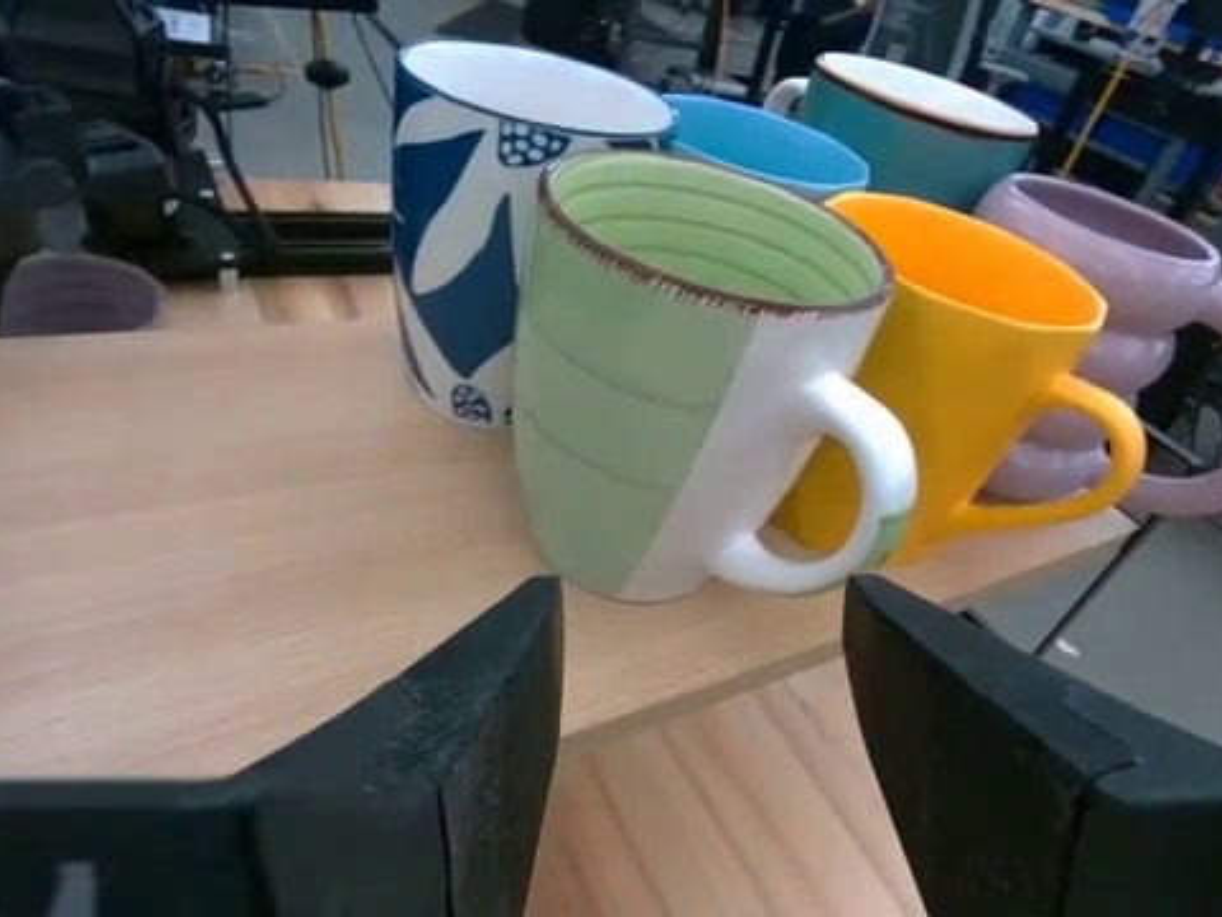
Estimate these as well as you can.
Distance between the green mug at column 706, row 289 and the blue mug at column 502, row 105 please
Close to 9.9 cm.
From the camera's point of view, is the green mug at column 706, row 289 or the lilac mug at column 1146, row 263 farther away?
Probably the lilac mug.
